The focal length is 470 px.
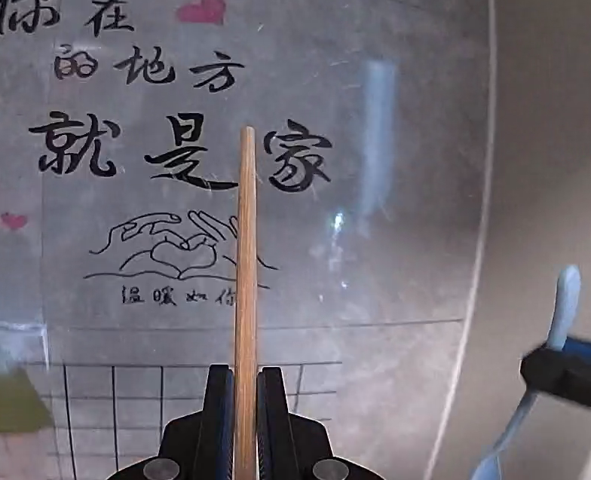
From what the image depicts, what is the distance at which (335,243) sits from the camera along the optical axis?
0.386 m

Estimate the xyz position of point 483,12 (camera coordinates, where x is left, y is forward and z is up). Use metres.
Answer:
(-0.196, 0.403, 0.229)

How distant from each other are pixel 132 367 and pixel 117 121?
0.193 meters

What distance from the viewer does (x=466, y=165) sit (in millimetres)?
421

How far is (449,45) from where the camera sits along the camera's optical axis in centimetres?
39.4

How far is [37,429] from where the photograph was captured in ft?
1.067

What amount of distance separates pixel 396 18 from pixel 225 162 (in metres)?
0.201

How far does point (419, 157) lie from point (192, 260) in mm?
216

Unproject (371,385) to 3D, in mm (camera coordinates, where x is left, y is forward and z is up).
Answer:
(-75, 427, -138)

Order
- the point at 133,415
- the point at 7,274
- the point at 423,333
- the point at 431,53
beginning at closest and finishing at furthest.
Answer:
the point at 7,274 → the point at 133,415 → the point at 431,53 → the point at 423,333

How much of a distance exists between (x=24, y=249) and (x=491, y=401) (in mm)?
437

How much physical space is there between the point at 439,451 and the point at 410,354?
144 millimetres

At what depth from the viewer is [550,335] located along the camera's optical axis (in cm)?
16.1

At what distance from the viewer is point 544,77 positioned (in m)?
0.354

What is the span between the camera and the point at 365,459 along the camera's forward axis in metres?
0.444

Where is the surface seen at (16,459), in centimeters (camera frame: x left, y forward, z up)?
(24.1, 32.2, -19.5)

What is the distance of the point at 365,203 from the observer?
0.390 m

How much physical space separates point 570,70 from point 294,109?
242 millimetres

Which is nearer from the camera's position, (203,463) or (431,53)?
(203,463)

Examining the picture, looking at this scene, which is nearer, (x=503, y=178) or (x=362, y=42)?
(x=362, y=42)

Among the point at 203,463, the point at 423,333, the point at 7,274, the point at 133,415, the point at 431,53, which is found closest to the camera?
the point at 203,463

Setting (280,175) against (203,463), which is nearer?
(203,463)

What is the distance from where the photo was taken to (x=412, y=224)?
41.0 centimetres
